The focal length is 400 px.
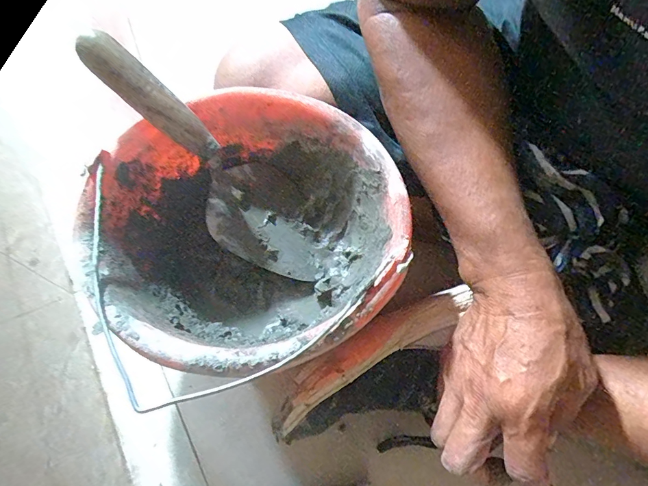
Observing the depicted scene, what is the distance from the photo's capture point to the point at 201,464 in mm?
368

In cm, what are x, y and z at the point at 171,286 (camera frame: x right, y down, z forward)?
(-13.9, 4.0, 36.7)

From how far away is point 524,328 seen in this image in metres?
0.270

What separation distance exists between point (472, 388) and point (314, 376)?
0.117m

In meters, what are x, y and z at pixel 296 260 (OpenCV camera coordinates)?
(-0.026, 0.017, 0.390)

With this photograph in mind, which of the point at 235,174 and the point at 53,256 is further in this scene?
the point at 53,256

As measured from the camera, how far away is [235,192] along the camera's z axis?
379mm

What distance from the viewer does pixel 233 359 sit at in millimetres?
255

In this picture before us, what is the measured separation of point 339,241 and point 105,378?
267 mm

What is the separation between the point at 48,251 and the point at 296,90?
0.309m

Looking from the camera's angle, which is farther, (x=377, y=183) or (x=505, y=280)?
(x=377, y=183)

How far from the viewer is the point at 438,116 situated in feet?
1.003

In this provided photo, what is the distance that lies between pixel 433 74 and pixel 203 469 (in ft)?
1.275

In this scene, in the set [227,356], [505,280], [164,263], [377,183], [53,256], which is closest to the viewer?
[227,356]

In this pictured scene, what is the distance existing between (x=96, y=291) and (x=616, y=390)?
0.385 meters

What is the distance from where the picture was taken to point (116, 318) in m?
0.266

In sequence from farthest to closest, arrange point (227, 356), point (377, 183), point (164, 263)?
point (164, 263) → point (377, 183) → point (227, 356)

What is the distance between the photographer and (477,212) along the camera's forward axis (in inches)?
11.67

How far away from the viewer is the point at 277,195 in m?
0.395

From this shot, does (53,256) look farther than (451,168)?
Yes

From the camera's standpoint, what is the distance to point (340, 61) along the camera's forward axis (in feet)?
1.205

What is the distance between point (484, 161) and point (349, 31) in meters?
0.190

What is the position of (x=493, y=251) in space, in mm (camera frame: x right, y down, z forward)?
(122, 6, 291)
